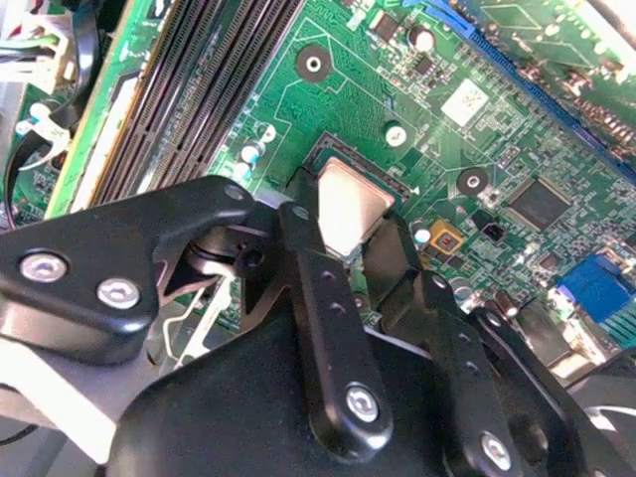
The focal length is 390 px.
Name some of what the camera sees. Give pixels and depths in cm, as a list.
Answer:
- cpu [351, 205]: 15.0 cm

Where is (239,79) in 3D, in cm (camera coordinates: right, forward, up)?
(-2.6, 13.2, 5.3)

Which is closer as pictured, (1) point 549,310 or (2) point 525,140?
(2) point 525,140

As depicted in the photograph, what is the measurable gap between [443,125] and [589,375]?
3.98 inches

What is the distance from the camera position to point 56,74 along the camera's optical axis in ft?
0.380

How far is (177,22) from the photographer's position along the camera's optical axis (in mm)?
123

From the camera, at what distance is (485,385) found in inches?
3.32

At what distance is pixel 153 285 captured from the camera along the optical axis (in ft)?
0.229

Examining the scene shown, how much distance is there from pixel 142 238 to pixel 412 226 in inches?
4.49

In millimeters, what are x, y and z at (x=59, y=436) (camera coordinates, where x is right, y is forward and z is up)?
(-145, 218, -113)

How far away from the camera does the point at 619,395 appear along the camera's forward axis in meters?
0.128

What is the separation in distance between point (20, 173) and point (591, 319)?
24.6cm

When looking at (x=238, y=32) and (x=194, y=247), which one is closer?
(x=194, y=247)

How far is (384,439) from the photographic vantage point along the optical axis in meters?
0.061

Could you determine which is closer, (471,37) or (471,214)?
(471,37)

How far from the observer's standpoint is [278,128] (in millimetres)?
146

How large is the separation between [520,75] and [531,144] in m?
0.043

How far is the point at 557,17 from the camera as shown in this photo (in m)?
0.069
